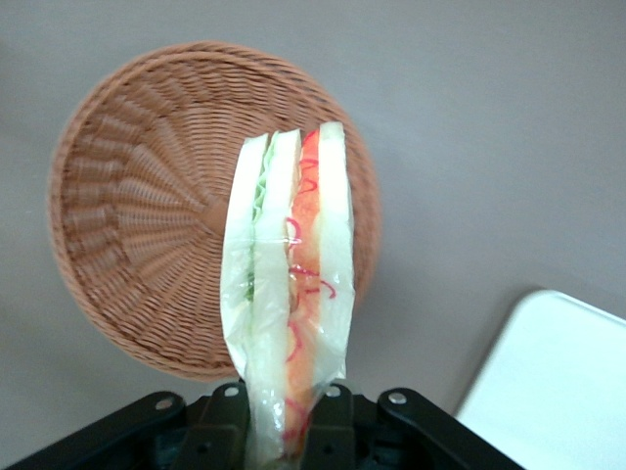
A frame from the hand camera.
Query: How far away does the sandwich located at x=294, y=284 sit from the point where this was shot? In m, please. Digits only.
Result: 0.131
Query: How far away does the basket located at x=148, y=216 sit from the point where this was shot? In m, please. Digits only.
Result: 0.373
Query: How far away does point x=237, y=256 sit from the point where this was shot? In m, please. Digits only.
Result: 0.142
